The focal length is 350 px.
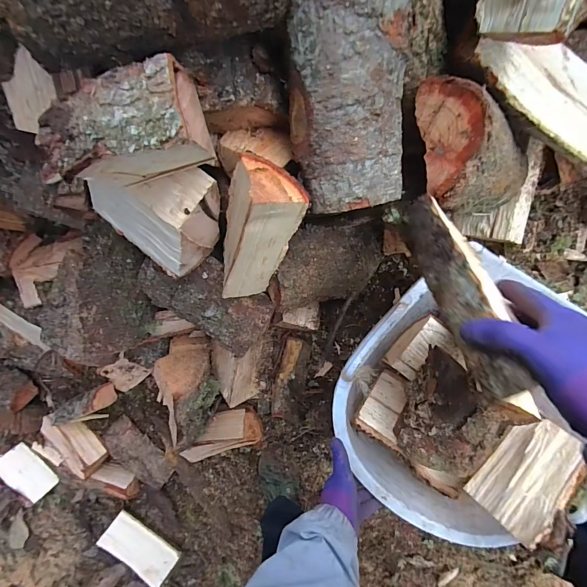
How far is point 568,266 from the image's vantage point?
1.950 feet

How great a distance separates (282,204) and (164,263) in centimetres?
20.7

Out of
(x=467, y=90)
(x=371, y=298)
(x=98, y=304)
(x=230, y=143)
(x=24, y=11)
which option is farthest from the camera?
(x=371, y=298)

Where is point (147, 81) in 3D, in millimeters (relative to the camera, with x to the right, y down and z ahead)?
(-130, -189, 310)

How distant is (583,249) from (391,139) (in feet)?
1.480

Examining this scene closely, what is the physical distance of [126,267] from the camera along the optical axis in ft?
1.885

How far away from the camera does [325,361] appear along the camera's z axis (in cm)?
73.4

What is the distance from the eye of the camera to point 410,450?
555 millimetres

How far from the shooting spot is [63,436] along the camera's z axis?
102.2cm

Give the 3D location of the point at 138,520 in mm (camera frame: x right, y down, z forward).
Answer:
(-503, 737, 1126)

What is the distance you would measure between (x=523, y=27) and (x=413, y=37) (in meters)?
0.108

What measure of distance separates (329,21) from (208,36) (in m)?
0.125

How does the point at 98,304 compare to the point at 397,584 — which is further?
the point at 397,584

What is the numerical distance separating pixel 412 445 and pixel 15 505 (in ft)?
4.586

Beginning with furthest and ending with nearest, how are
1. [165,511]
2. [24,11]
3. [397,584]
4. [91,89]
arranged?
[165,511] → [397,584] → [91,89] → [24,11]

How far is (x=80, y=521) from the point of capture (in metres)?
1.168

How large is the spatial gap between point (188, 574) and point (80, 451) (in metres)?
0.545

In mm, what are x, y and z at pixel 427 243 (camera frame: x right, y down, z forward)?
(140, -52, 362)

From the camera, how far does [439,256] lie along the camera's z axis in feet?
1.150

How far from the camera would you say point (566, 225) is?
597 mm

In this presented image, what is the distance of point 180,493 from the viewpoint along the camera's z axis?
1077 millimetres

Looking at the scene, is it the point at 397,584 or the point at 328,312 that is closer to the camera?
the point at 328,312
